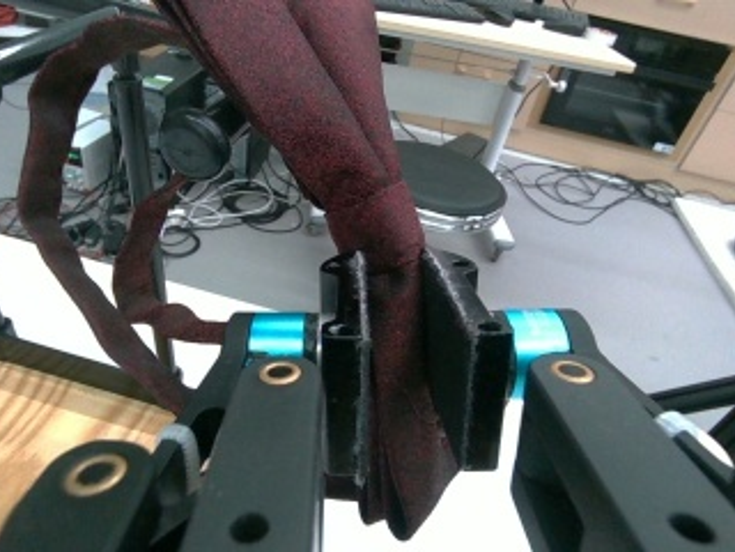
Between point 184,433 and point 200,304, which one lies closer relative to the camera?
point 184,433

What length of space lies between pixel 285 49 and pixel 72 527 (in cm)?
7.5

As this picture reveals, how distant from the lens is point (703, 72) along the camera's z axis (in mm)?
2026

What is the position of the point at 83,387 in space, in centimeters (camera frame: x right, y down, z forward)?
(-13.9, 5.5, 23.7)

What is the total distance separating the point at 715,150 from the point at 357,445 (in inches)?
101.49

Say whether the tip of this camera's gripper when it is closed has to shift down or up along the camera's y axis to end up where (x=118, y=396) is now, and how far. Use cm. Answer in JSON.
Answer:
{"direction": "down", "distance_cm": 5.3}

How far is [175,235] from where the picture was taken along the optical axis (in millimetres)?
1469

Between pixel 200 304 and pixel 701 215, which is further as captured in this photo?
pixel 701 215

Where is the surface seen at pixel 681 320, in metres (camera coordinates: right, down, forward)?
(0.936, 0.134, 1.536)

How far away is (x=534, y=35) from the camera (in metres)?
1.247

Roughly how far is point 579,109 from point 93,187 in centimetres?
195.4

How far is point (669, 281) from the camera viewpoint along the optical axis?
1705 mm

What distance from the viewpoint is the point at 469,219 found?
950 millimetres

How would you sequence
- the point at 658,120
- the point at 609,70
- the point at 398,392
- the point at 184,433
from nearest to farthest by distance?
the point at 184,433, the point at 398,392, the point at 609,70, the point at 658,120

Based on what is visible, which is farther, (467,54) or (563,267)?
(467,54)

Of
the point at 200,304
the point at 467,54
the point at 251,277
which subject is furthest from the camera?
the point at 467,54

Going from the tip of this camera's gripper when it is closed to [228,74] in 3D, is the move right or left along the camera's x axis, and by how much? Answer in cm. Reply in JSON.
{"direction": "left", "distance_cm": 2.7}

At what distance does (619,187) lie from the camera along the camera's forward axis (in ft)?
7.403

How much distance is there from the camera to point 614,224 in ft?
6.455

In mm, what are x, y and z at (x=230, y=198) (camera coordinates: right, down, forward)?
(-464, -260, 1670)

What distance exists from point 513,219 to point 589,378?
185.9 cm

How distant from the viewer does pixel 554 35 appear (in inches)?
51.03

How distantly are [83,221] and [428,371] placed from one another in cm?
150.9

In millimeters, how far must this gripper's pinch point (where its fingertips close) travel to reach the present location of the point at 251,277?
1323

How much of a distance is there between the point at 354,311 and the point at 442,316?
0.016 metres

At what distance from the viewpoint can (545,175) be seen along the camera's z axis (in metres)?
2.202

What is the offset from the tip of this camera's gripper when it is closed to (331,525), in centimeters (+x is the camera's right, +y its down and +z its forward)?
(-1.9, 10.5, 11.0)
